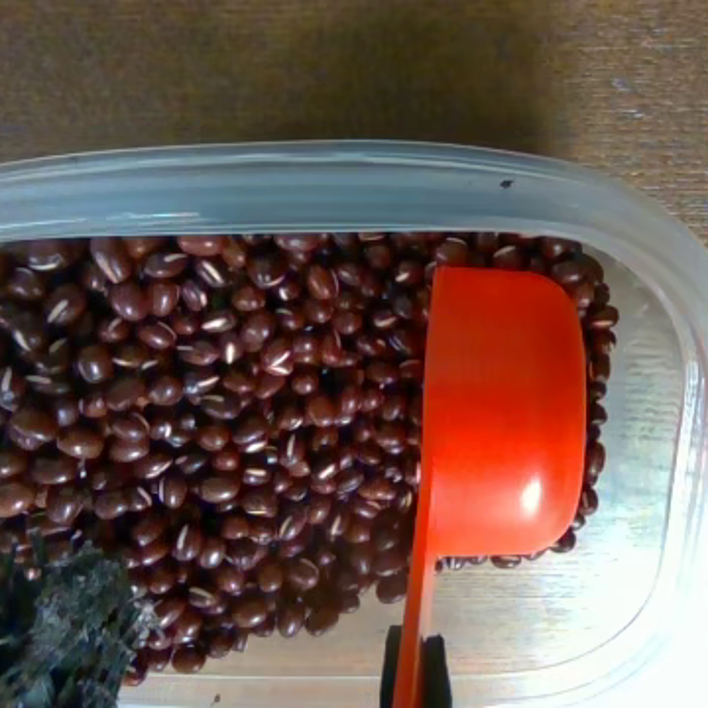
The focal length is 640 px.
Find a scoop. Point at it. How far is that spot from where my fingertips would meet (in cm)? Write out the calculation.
Where the fingertips would meet: pixel (445, 587), depth ≈ 9.5 cm
Scoop: pixel (502, 392), depth ≈ 11.0 cm
Ahead = object depth - fingertip depth = 11.0 - 9.5 = 1.5 cm
Right of the fingertips ≈ 1.0 cm
Down from the fingertips ≈ -2.8 cm
Total distance = √(ahead² + right² + down²) = √(1.5² + 1.0² + (-2.8)²) = 3.3 cm
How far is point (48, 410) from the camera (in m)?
0.116
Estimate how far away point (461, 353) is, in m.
0.111
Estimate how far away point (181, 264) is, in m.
0.115
